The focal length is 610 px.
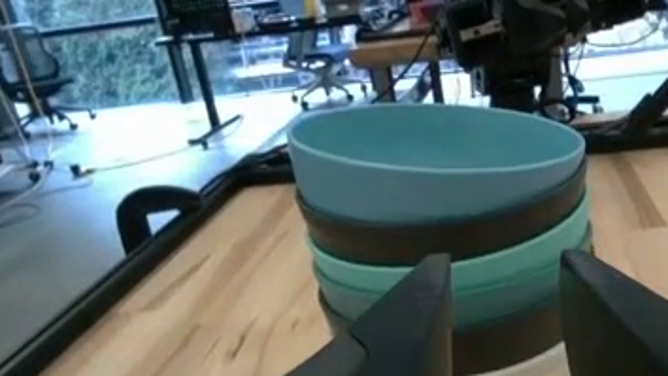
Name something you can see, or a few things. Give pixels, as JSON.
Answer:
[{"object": "turquoise-blue bowl", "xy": [436, 155]}]

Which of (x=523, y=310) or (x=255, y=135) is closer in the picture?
(x=523, y=310)

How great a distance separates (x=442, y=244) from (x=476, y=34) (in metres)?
0.357

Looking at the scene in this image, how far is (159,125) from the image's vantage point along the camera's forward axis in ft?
17.947

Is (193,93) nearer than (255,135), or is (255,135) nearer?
(255,135)

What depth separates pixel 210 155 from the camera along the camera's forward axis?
178.68 inches

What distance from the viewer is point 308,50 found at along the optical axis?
5114mm

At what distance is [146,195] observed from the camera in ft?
2.425

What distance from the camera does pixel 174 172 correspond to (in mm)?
4280

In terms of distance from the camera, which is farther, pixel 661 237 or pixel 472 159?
pixel 661 237

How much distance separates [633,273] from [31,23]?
5785 mm

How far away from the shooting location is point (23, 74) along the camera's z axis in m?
5.229

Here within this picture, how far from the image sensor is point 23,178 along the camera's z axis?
4.775 m

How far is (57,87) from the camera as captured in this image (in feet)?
17.920

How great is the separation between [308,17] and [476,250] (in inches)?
186.04

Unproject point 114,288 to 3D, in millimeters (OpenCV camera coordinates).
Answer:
(-194, 90, 597)

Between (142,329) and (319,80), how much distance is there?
186.27 inches

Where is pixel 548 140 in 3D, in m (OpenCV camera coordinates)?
(0.114, -0.025, 0.311)
